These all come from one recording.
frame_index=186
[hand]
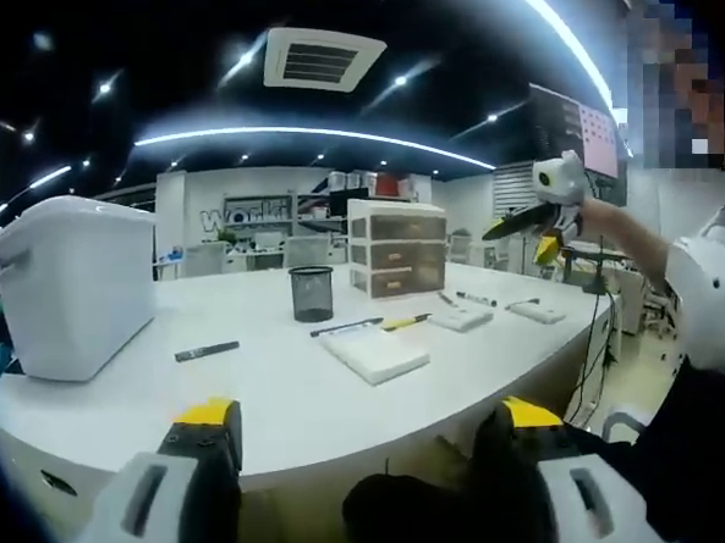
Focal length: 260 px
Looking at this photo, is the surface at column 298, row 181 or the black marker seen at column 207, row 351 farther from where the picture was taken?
the surface at column 298, row 181
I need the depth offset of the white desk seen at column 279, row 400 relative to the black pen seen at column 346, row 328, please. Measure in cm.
-17.4 cm
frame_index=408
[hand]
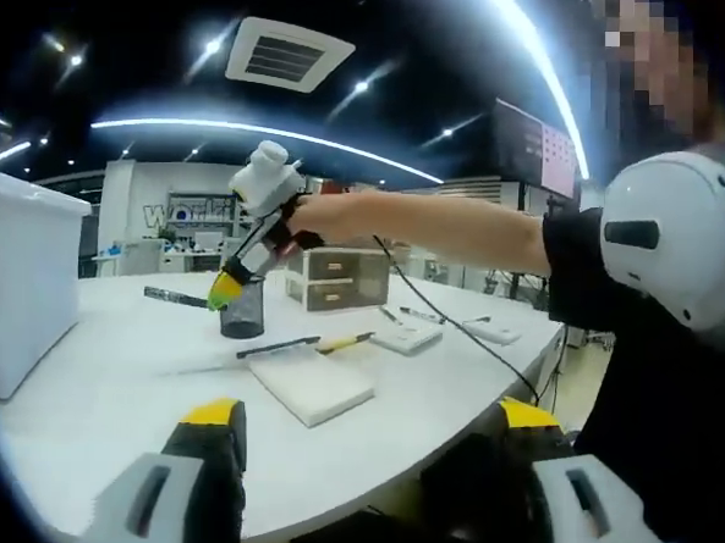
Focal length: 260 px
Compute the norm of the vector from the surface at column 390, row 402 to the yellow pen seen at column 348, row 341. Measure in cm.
16.7 cm
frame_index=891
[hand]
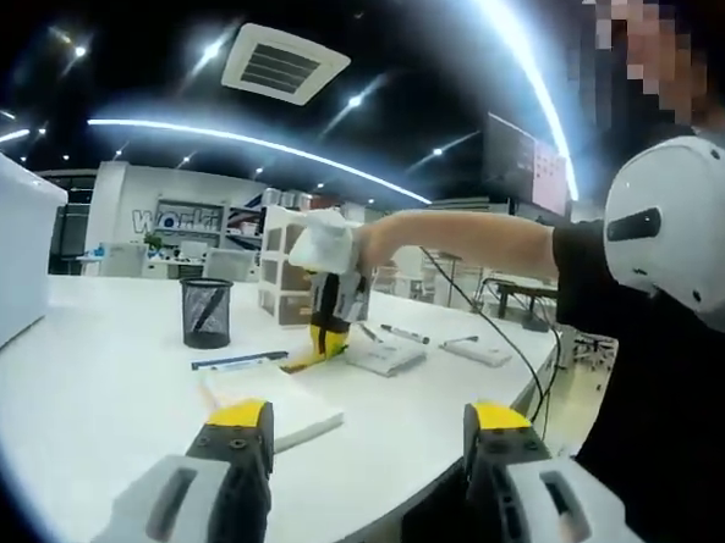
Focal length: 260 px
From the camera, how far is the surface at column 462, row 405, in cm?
24.9 cm
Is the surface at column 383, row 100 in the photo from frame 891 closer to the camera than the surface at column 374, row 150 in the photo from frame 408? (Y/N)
Y
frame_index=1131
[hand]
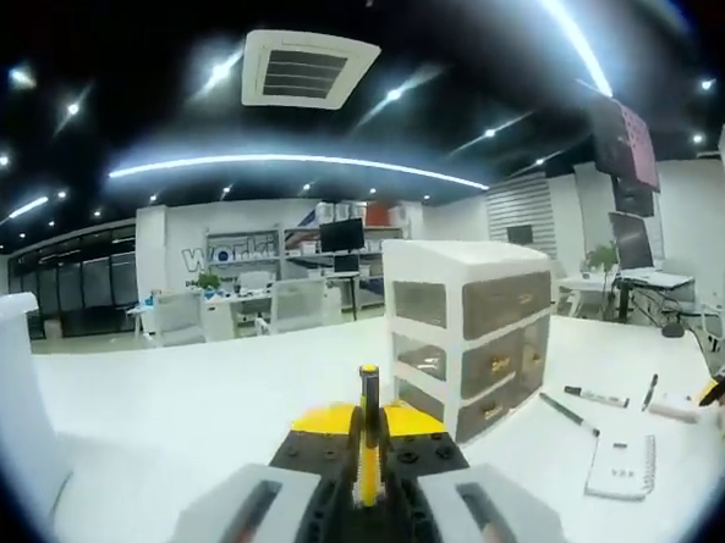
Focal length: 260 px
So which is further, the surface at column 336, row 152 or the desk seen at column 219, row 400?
the surface at column 336, row 152
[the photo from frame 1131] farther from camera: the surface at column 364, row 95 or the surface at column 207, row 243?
the surface at column 207, row 243
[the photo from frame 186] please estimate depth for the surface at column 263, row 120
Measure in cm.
317.8 cm
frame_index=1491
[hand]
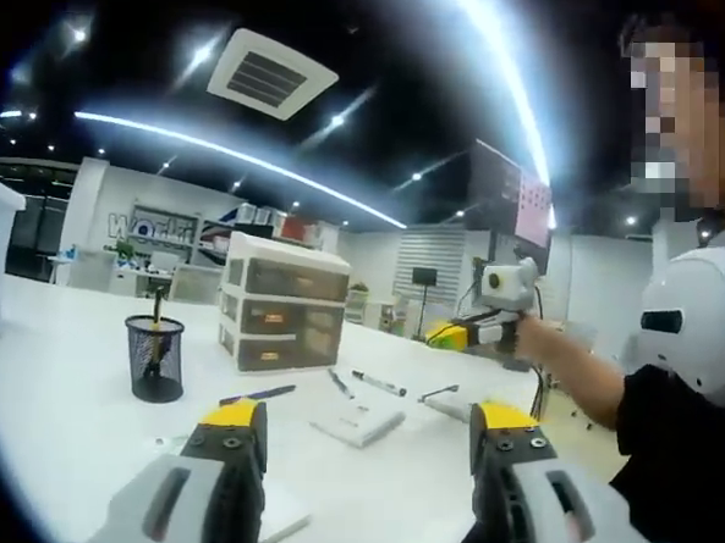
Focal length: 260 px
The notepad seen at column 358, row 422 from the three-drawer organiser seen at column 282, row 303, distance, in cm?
24.5 cm
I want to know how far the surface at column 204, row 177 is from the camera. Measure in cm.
418.1 cm
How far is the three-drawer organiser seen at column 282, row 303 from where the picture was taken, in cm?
44.0 cm
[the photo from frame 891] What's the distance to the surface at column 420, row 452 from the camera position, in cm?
16.7 cm
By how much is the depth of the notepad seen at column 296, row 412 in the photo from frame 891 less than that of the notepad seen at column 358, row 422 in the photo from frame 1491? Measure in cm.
9.9 cm
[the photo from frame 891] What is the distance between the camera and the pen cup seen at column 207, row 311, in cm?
32.0 cm
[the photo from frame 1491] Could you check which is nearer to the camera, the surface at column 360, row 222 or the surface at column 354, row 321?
the surface at column 354, row 321
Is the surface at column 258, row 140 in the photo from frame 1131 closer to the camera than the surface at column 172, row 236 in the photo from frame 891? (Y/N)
Y
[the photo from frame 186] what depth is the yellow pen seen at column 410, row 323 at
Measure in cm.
45.8 cm
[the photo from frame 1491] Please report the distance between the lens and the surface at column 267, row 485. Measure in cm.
15.4 cm
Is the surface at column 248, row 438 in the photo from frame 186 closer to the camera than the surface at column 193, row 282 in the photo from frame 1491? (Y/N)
Y
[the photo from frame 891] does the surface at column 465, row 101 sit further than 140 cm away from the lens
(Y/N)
Y
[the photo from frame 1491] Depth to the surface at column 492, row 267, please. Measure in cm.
34.3 cm
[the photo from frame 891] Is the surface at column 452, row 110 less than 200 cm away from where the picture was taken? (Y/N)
N
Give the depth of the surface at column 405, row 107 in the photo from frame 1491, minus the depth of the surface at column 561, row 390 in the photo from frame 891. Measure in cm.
62.0 cm
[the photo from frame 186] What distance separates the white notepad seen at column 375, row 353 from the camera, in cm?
31.3 cm
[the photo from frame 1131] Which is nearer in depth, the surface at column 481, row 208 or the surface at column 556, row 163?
the surface at column 556, row 163
